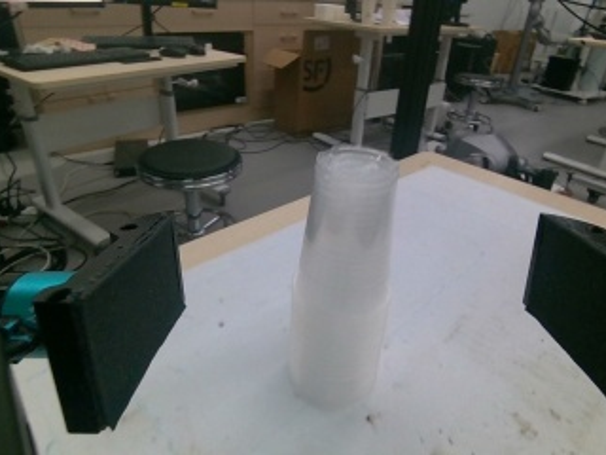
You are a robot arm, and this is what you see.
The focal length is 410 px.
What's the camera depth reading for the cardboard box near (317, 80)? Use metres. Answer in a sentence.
Along the camera's viewing axis, the cardboard box near (317, 80) is 2.66 metres out.
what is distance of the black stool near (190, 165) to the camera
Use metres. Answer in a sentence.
The z-distance from the camera to the black stool near (190, 165) is 1.22 metres.
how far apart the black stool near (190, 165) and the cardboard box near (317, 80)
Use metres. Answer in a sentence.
The black stool near (190, 165) and the cardboard box near (317, 80) are 1.69 metres apart.
